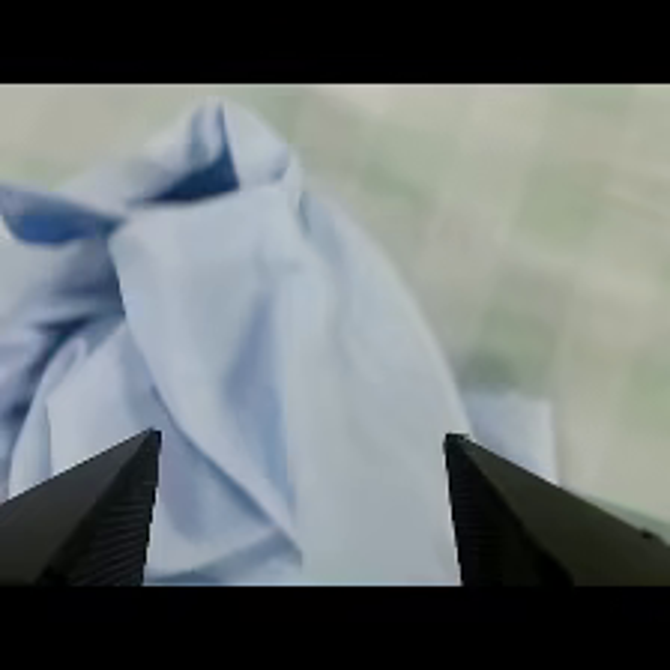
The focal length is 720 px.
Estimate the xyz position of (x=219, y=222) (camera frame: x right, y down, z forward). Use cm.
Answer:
(-4.1, -5.5, 31.9)

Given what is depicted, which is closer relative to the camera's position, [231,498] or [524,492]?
[524,492]

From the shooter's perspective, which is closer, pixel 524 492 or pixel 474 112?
pixel 524 492

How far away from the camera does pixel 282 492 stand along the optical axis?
317 millimetres

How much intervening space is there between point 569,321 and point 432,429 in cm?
9.3

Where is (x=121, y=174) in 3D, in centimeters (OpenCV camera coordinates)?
(-8.8, -8.0, 33.2)

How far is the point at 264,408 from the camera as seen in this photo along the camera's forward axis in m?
0.318

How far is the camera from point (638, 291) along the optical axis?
364 mm

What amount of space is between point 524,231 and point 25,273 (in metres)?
0.240

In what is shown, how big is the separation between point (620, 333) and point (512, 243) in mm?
71

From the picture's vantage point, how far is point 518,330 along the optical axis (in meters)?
0.353

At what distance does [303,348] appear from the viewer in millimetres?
318

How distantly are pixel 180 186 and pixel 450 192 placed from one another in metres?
0.131

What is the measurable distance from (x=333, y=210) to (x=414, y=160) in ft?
0.174

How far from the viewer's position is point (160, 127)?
0.343m

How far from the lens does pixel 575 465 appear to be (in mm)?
351

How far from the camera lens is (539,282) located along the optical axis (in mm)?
356

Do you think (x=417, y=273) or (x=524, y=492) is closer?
(x=524, y=492)

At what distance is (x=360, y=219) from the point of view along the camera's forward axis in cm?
35.1

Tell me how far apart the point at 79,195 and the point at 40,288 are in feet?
0.153

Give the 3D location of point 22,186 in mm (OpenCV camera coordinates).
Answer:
(-126, -70, 312)
